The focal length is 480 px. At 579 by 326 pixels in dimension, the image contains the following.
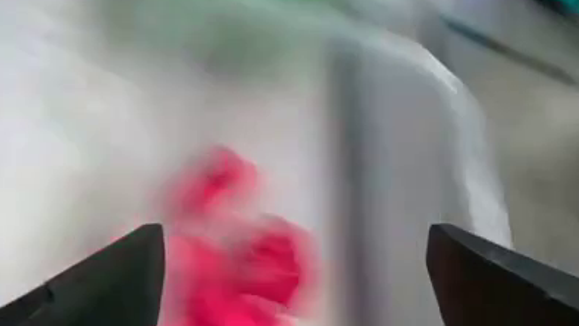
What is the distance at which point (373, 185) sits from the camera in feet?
1.451

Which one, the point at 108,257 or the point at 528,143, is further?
the point at 528,143

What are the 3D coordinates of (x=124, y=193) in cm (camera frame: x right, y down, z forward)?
(-11.2, 2.0, 31.1)

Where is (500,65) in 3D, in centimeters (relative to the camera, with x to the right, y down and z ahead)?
(94.3, -43.8, 222.6)

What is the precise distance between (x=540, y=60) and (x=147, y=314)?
272.4 centimetres

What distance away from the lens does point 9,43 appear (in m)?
0.301

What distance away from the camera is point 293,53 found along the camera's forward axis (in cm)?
44.5

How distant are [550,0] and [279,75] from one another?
2.807 metres

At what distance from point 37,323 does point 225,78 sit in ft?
1.133

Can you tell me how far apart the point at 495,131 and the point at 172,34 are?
6.256 ft

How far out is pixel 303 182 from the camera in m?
0.401

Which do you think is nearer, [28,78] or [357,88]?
[28,78]

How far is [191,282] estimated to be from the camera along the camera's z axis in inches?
12.03

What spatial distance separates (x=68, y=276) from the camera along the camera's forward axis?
73 millimetres

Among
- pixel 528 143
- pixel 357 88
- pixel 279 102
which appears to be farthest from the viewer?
pixel 528 143

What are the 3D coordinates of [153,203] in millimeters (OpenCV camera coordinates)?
(-94, 28, 320)

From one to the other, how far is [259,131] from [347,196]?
0.098 metres

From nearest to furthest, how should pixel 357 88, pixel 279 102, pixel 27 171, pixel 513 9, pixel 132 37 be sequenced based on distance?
pixel 27 171 → pixel 132 37 → pixel 279 102 → pixel 357 88 → pixel 513 9

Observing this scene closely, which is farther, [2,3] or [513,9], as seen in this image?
[513,9]

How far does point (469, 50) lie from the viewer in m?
2.130

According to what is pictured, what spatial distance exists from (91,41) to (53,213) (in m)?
0.131

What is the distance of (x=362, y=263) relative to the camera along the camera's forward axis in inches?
16.01

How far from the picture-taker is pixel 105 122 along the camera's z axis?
320 mm
